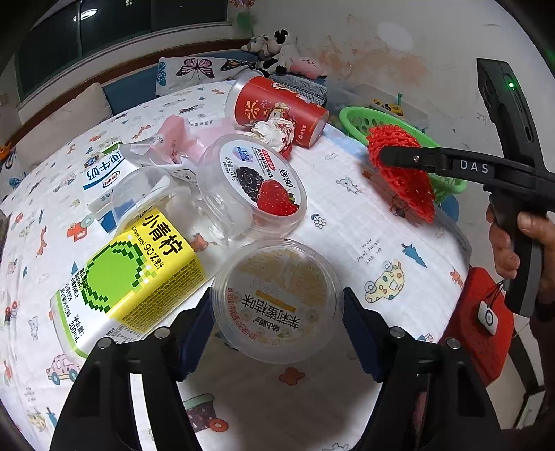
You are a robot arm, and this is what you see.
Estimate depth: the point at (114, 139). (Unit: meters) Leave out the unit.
0.27
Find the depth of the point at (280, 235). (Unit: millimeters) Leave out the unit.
166
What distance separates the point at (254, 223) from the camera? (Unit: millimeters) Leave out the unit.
136
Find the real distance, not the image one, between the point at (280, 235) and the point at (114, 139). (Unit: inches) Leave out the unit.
14
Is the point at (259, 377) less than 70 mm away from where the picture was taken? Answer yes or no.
no
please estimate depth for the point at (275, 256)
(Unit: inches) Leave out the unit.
5
